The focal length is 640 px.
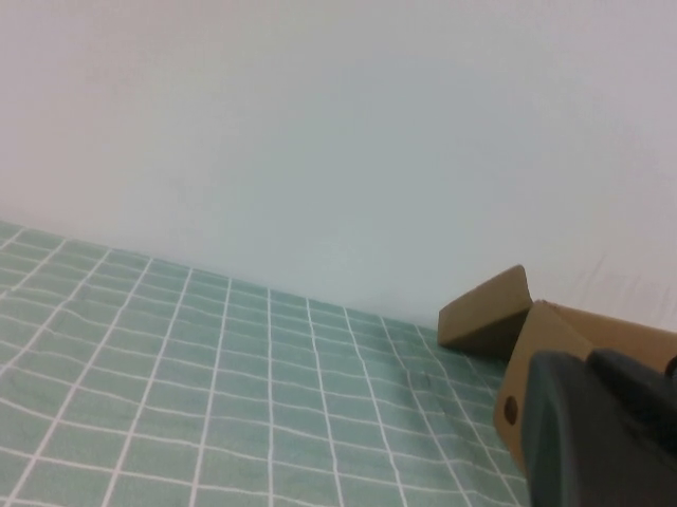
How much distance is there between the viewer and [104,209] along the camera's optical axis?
0.702 meters

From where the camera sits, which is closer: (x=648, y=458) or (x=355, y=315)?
(x=648, y=458)

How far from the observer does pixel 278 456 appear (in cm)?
43.8

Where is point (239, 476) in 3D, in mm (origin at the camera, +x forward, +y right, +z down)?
(407, -60, 137)

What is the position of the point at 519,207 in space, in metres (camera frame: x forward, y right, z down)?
(0.714, 0.206, -0.061)

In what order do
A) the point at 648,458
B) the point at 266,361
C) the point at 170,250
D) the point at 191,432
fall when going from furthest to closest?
the point at 170,250
the point at 266,361
the point at 191,432
the point at 648,458

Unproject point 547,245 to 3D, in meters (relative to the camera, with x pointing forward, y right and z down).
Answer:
(0.731, 0.242, -0.019)

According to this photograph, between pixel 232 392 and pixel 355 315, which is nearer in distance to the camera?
pixel 232 392

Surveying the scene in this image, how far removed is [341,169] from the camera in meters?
0.692

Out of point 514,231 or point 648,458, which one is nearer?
point 648,458

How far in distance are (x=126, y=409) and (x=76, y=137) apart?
0.351m

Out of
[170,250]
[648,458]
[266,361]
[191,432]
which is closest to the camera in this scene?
[648,458]

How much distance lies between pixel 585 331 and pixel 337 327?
0.251 metres

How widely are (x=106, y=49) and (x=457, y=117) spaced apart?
0.364 metres

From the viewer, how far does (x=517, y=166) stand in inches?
27.43

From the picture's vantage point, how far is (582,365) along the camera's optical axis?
10.4 centimetres

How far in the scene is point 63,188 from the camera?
0.692 meters

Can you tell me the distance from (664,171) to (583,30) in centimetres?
18.2

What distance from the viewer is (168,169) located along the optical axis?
0.687 meters

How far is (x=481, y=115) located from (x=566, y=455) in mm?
636

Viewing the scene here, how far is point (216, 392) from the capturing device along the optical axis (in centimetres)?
49.5

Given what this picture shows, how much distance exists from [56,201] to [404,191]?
0.378m

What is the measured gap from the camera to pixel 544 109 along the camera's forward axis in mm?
676
